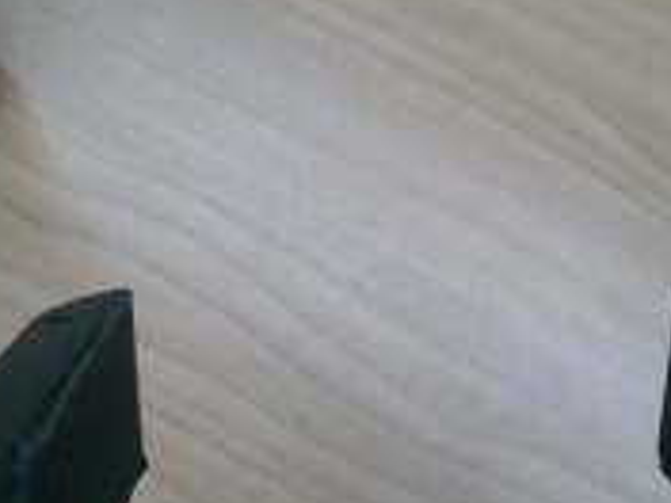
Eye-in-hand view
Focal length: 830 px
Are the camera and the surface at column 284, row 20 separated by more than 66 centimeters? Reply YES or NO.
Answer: NO
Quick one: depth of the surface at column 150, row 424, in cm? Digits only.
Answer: 21.1
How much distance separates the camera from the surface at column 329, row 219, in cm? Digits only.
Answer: 24.0
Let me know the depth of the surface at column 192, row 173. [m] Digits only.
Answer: 0.247
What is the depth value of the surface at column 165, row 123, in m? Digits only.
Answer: 0.255
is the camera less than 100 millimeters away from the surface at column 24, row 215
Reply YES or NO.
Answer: NO
